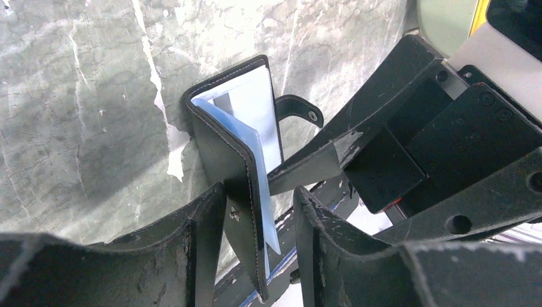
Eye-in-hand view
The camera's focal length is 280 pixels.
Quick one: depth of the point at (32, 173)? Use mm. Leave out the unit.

119

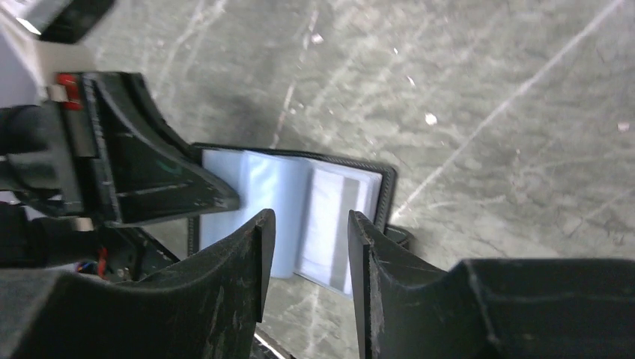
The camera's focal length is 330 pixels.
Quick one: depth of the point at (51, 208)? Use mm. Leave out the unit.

221

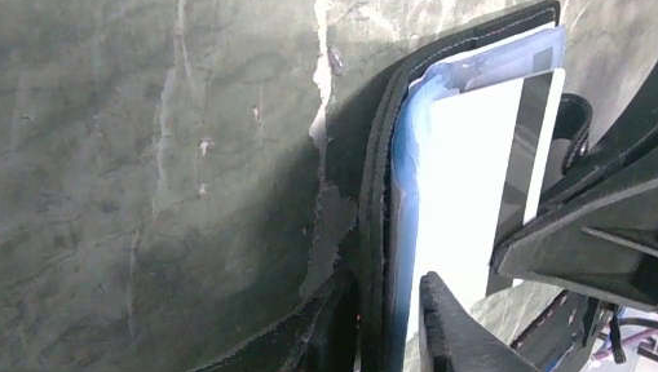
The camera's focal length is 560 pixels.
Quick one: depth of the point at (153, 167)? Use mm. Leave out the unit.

108

